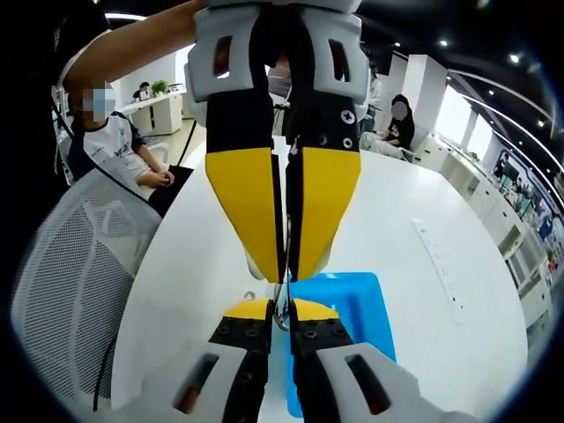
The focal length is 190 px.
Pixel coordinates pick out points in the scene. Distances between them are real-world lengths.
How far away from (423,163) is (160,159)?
147.56 inches

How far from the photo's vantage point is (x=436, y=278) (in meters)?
0.27

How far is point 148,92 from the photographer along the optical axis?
2263mm

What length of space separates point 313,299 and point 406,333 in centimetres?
16.8

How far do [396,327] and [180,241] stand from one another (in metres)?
0.38

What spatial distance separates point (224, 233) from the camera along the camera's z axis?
30.7cm

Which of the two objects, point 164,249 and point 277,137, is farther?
point 277,137

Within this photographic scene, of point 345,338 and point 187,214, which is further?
point 187,214

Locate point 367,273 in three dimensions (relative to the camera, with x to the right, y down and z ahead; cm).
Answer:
(11.0, 7.7, 21.9)

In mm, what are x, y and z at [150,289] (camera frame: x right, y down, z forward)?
(-196, 109, 205)

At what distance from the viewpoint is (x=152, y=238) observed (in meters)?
0.28

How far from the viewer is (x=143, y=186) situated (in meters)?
0.67

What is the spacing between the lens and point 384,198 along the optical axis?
1.506 ft

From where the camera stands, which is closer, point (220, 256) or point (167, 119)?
point (220, 256)

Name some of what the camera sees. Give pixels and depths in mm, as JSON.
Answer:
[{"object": "thin tweezers", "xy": [287, 256], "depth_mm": 69}]

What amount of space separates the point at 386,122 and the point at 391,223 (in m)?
2.80

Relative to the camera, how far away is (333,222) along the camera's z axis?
0.06 m

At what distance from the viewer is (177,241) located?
0.28 metres
